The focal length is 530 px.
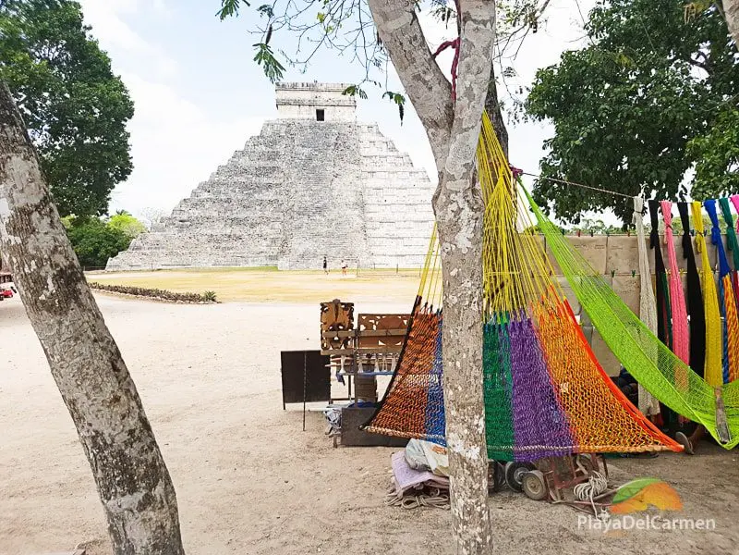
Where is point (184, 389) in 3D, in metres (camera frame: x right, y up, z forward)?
(-1.69, -1.02, 4.80)

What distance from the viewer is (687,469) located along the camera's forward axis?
2826 millimetres

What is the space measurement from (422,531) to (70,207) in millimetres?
10108

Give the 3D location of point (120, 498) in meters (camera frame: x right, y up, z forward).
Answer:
(-0.76, -0.67, 1.61)

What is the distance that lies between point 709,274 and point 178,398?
4030mm

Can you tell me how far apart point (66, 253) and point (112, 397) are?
440mm

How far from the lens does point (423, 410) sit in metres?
2.46

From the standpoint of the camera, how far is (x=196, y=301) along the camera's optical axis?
36.5ft

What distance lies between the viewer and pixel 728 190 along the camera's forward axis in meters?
3.81

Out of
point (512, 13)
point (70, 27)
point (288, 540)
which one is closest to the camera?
point (288, 540)

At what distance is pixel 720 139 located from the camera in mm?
3926

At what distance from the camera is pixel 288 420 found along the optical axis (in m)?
3.91

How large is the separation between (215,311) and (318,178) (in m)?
20.0

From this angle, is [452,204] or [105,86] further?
[105,86]

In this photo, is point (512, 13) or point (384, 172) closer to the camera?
point (512, 13)

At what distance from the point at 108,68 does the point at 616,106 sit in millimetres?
10070

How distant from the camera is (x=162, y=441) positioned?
3.52 meters

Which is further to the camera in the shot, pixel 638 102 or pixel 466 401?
pixel 638 102

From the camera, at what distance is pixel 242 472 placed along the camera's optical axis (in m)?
3.02

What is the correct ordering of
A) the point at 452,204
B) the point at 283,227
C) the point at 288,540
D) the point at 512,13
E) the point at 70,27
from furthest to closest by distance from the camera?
1. the point at 283,227
2. the point at 70,27
3. the point at 512,13
4. the point at 288,540
5. the point at 452,204

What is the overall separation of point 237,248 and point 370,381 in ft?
77.2

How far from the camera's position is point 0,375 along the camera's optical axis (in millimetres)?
5410

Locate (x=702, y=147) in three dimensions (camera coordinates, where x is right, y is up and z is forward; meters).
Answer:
(2.56, 1.00, 4.05)
